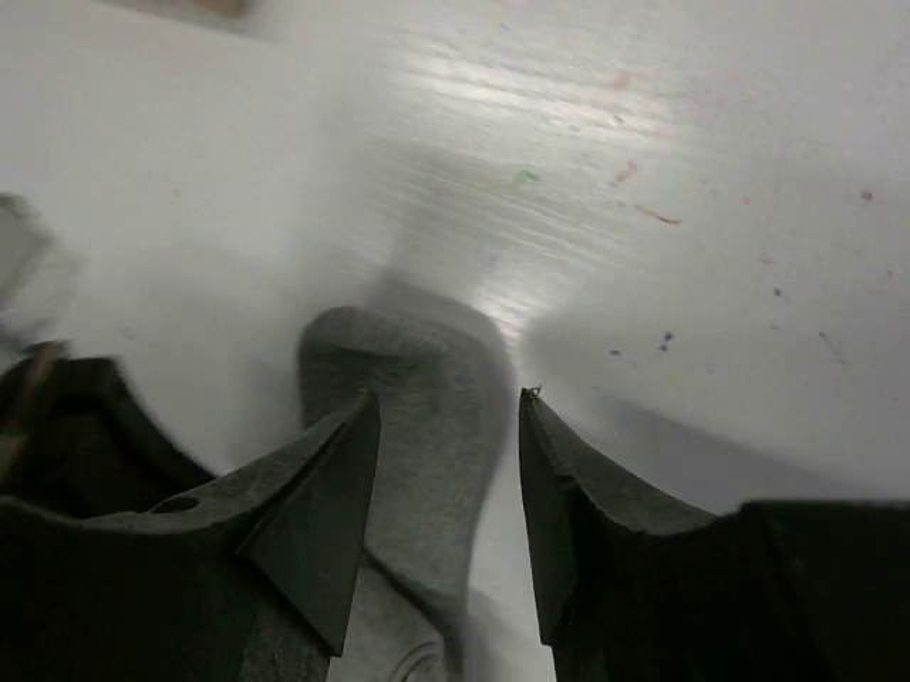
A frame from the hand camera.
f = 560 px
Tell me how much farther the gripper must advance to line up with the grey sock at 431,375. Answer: 3.6cm forward.
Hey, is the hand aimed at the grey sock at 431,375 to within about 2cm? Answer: no
